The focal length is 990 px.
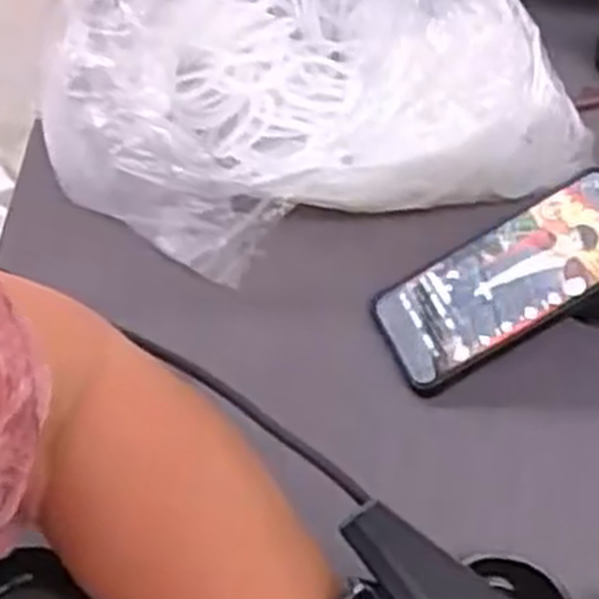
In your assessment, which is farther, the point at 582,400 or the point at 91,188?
the point at 91,188

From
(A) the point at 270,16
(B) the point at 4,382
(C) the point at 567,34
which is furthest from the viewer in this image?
(C) the point at 567,34

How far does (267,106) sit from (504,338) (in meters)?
0.234

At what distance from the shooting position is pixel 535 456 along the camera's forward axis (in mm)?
515

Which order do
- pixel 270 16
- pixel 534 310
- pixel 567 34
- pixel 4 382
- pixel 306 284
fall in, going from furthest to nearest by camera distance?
pixel 567 34 > pixel 270 16 > pixel 306 284 > pixel 534 310 > pixel 4 382

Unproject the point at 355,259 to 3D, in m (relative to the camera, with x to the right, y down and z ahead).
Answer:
(0.035, -0.025, 0.606)

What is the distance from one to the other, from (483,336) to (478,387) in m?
0.028

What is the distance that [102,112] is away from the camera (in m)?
0.607

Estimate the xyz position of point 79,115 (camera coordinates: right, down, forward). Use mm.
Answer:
(-141, -118, 634)

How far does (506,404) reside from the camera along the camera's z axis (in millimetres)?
531

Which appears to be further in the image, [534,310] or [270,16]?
[270,16]

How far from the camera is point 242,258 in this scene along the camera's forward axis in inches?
22.69

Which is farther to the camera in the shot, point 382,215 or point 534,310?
point 382,215

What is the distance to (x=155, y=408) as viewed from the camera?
0.362m

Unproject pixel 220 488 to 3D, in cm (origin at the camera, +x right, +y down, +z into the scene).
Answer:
(-2.7, 6.5, 34.4)

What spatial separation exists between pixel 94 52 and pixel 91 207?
103 millimetres

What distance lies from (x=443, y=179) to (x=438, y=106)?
47mm

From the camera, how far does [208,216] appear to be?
0.600 metres

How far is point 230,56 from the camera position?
673mm

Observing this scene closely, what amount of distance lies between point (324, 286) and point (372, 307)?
35 millimetres

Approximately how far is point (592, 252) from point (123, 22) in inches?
13.96

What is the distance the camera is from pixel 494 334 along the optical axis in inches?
20.79

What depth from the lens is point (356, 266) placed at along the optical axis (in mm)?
603
